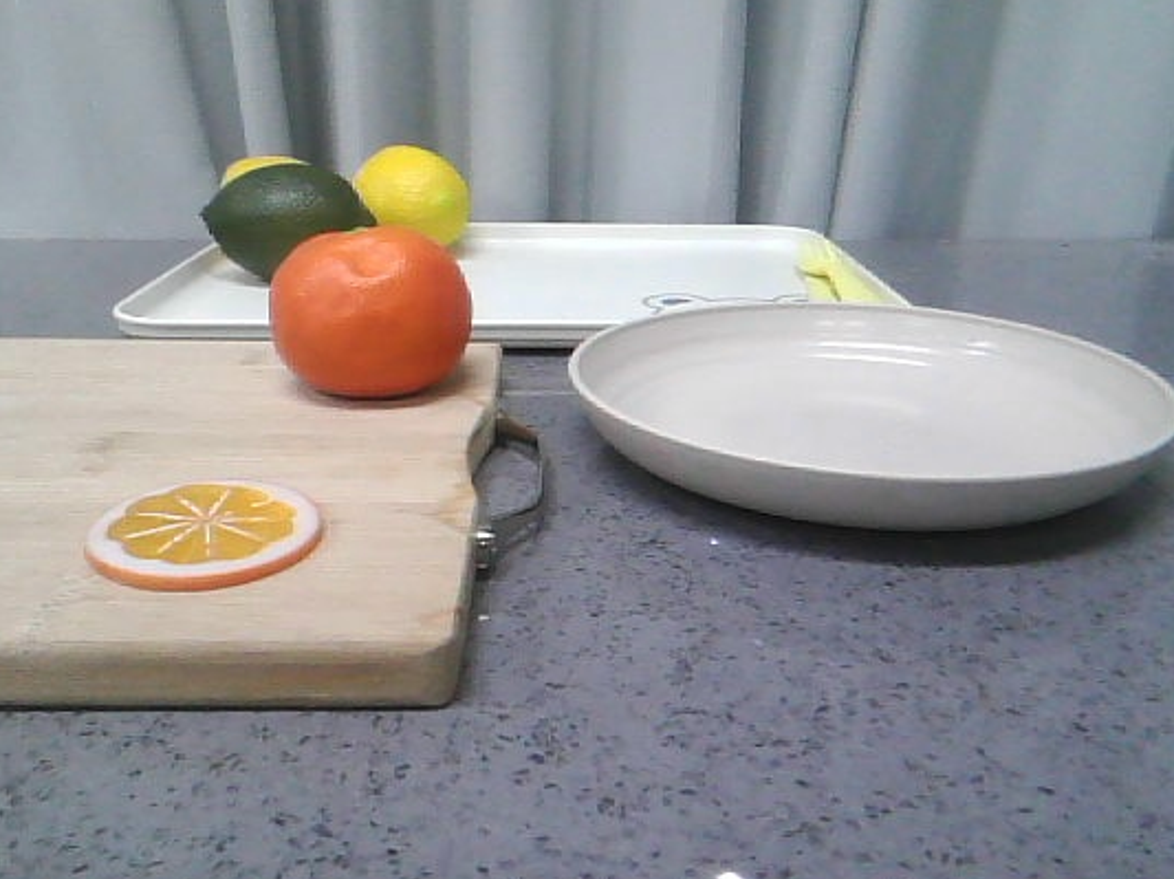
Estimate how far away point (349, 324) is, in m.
0.35
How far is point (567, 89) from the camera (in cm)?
80.0
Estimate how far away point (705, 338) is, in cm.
45.2
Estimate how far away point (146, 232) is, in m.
0.76
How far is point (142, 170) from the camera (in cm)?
73.7
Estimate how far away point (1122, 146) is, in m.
0.75
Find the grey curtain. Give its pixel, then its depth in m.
(866, 115), 0.733 m
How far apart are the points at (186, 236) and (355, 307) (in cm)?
46.0
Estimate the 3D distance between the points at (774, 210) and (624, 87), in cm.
13.4
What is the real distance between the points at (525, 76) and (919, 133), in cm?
28.0
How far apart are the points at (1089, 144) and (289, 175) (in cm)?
55.7
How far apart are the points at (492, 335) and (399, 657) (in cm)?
27.7
